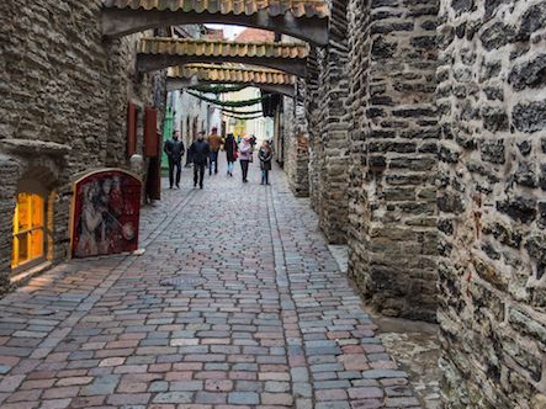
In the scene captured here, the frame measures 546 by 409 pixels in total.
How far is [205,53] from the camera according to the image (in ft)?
39.2

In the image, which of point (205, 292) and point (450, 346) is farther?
point (205, 292)

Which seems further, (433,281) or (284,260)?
(284,260)

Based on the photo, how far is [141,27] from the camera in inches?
351

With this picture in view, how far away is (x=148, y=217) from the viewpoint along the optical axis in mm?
11156

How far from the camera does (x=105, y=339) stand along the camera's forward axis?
4674mm

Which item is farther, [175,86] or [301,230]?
[175,86]

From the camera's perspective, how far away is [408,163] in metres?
5.27

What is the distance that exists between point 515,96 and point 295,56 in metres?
10.4

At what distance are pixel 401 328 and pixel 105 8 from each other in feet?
20.4

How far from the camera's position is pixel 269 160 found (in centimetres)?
1819

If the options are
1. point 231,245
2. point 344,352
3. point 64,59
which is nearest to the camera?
point 344,352

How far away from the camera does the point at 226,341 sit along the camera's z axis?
4.59 meters

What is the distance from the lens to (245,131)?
57.2 meters

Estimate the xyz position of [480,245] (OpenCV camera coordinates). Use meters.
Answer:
(0.98, 0.20, 2.83)

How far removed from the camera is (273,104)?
27.6 m

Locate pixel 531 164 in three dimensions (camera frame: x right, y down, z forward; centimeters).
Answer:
(96, -15, 221)

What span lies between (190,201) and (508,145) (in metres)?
11.7

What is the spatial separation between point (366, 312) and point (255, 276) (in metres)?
1.74

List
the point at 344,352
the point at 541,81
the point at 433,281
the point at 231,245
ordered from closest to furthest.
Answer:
the point at 541,81, the point at 344,352, the point at 433,281, the point at 231,245

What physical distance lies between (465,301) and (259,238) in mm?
6296

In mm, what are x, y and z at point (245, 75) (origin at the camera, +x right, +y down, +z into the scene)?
(-747, -3624, 17084)

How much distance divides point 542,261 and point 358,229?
12.7 feet
